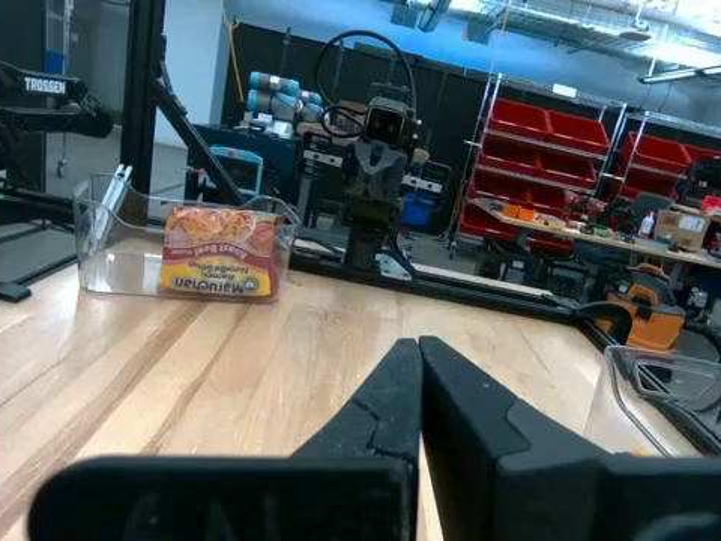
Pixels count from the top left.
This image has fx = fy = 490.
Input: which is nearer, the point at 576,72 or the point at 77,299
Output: The point at 77,299.
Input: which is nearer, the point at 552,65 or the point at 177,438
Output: The point at 177,438.
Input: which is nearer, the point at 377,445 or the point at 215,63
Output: The point at 377,445.
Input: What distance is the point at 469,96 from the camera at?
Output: About 4.24 m.
